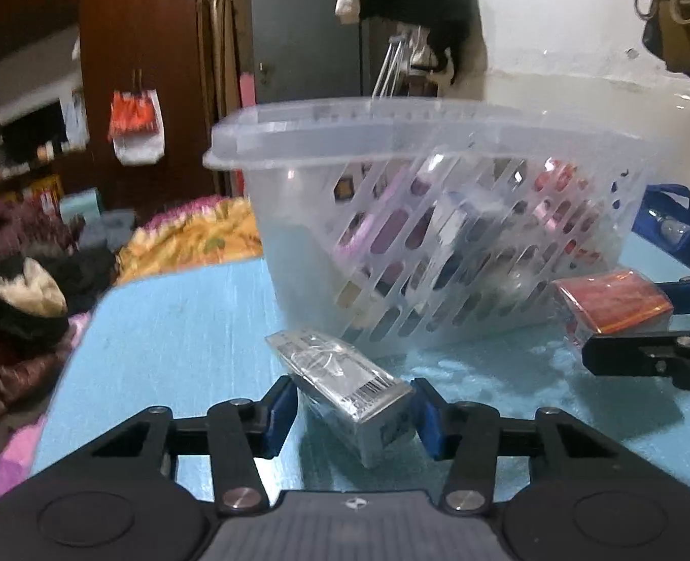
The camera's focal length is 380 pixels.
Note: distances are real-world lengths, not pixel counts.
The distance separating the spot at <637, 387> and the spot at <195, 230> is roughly 1.114 m.
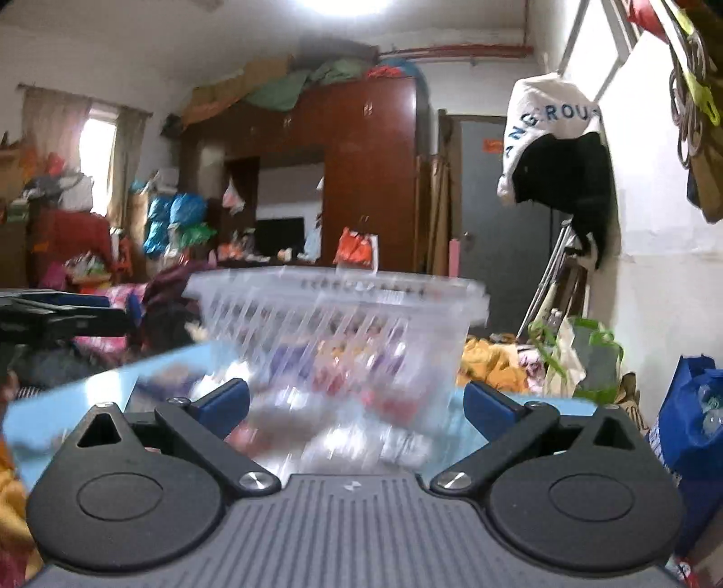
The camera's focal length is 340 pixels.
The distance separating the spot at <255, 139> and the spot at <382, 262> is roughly 1.740 m.
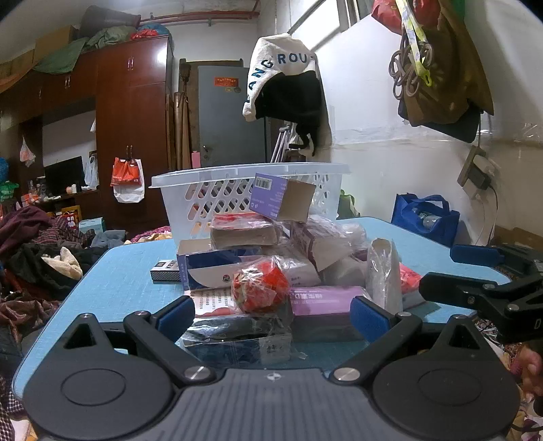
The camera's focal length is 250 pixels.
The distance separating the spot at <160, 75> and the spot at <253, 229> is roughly 2.624 m.
